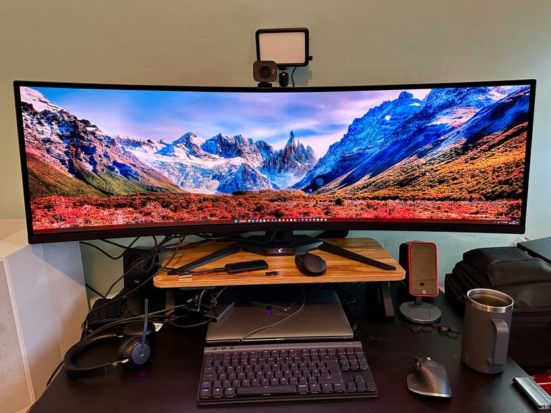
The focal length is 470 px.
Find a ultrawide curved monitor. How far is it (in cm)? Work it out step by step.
Pixel: (272, 156)
Opposite edges: (22, 160), (526, 156)
Size in pixels = √((526 - 22)² + (160 - 156)²) = 504 px
Actual size ≈ 122.6 cm
Depth = focal length × actual size / size in pixels = 470 × 122.6 / 504 = 114.3 cm
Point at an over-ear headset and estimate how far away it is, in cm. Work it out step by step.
Pixel: (125, 351)
Opposite edges: (64, 369), (154, 333)
Size in pixels = √((154 - 64)² + (369 - 333)²) = 97 px
Actual size ≈ 20.6 cm
Depth = focal length × actual size / size in pixels = 470 × 20.6 / 97 = 99.8 cm
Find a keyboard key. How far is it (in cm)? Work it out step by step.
Pixel: (267, 390)
Opposite edges: (237, 391), (295, 389)
Size in pixels = √((295 - 237)² + (391 - 389)²) = 58 px
Actual size ≈ 11.3 cm
Depth = focal length × actual size / size in pixels = 470 × 11.3 / 58 = 91.6 cm
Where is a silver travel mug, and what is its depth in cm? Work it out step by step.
Pixel: (486, 330)
Opposite edges: (484, 372), (488, 289)
Size in pixels = √((488 - 484)² + (372 - 289)²) = 83 px
Actual size ≈ 16.9 cm
Depth = focal length × actual size / size in pixels = 470 × 16.9 / 83 = 95.7 cm
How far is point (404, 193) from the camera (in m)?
1.171
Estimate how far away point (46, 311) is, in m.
1.134
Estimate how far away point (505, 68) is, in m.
1.325
